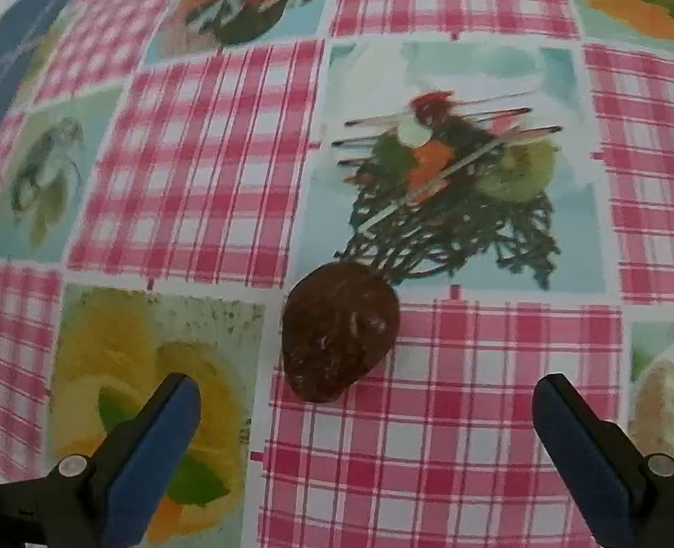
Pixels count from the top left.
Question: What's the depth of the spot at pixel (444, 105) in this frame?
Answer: 15.8 centimeters

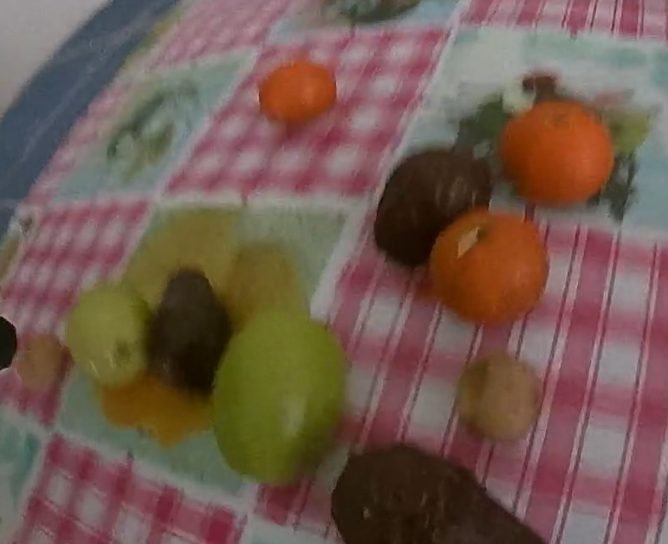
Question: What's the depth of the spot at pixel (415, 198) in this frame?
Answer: 16.3 centimeters

